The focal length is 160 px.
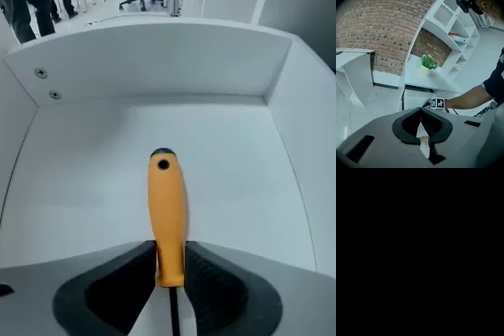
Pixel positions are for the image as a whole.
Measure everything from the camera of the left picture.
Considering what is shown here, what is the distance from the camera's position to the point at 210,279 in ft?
0.236

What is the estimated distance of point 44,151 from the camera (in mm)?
153

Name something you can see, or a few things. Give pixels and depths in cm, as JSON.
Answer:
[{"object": "drawer", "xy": [151, 71], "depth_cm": 15.9}, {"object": "screwdriver", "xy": [165, 211], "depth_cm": 11.0}]

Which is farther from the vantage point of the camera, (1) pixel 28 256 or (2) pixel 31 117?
(2) pixel 31 117

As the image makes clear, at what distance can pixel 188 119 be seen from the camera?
167 millimetres

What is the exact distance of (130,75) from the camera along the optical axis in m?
0.161

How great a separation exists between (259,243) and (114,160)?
0.148m

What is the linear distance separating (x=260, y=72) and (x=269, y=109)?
0.045m

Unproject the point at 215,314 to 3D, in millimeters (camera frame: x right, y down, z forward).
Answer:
(23, 73, 65)

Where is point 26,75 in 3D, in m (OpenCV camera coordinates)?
(-0.168, -0.109, 0.144)

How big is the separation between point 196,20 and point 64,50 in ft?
0.434

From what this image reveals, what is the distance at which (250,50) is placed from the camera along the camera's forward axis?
0.134 m

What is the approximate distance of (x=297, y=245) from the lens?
0.117 meters

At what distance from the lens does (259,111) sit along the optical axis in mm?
175

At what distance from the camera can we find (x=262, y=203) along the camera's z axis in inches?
5.31

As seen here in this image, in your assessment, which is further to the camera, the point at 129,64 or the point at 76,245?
the point at 129,64

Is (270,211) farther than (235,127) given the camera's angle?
No

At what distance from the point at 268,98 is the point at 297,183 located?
0.347ft
